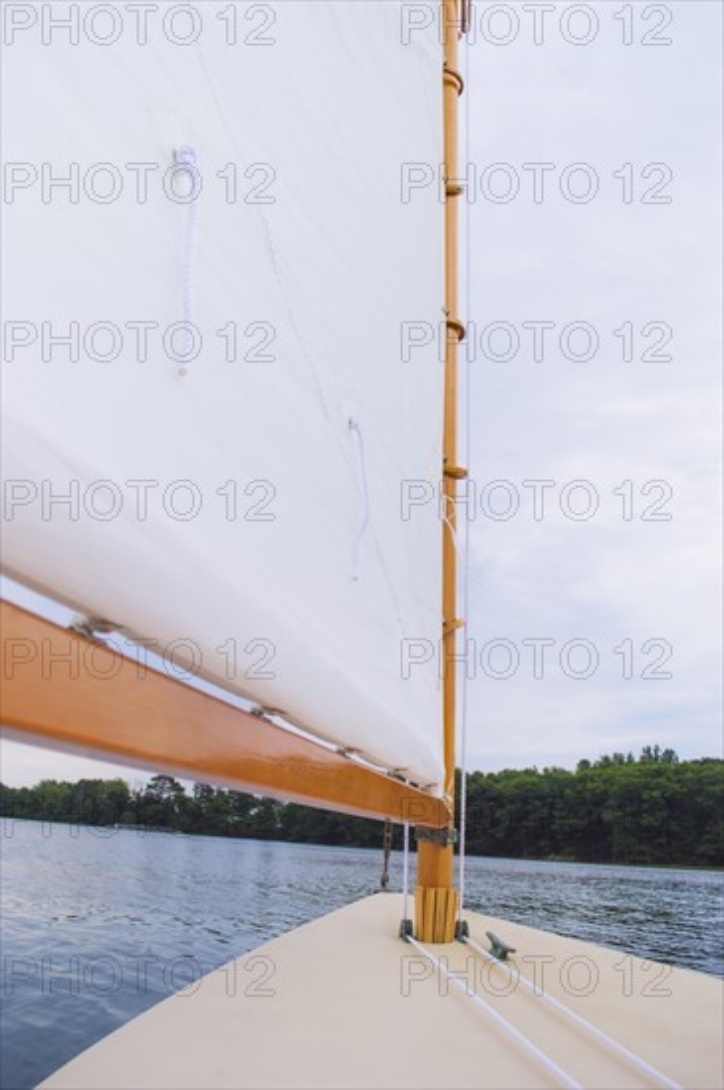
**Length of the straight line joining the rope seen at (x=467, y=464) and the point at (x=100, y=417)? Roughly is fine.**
2.3 m

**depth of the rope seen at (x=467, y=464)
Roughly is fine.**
4.0 m

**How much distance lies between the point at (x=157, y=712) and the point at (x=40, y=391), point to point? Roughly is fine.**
0.5 m

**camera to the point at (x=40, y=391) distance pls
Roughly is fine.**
1.8 m

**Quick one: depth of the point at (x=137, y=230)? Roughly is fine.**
1.9 m

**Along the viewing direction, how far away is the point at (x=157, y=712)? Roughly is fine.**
1.8 m

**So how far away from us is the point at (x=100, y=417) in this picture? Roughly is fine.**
1.9 m

